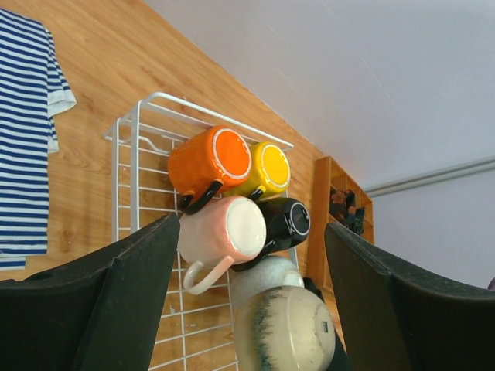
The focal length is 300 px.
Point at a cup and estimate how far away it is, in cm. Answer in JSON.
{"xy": [222, 236], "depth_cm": 34.5}
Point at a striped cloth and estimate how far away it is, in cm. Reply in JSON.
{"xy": [35, 90], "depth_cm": 34.1}
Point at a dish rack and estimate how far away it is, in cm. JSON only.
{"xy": [195, 338], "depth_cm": 43.0}
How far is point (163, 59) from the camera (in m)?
0.517
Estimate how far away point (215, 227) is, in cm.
35.1
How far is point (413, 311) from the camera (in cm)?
6.7
